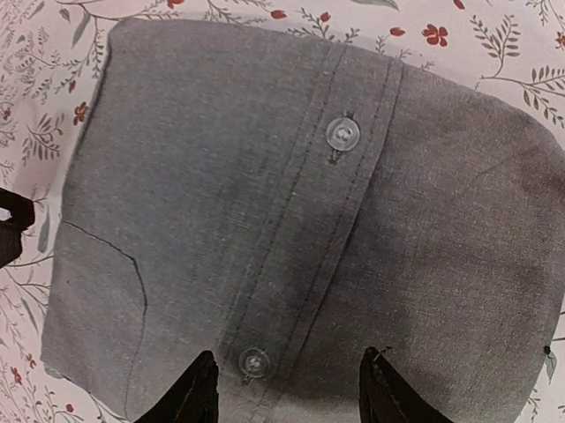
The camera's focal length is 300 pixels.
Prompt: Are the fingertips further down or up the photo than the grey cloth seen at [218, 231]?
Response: The fingertips are further down in the photo.

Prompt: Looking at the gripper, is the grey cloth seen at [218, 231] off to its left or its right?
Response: The answer is left.

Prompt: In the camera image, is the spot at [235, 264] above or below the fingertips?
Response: The spot at [235, 264] appears above the fingertips in the camera image.

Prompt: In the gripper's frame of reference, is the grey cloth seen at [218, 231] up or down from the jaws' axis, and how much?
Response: Go 3.2 cm up.

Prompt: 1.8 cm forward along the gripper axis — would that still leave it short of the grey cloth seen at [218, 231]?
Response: Yep.

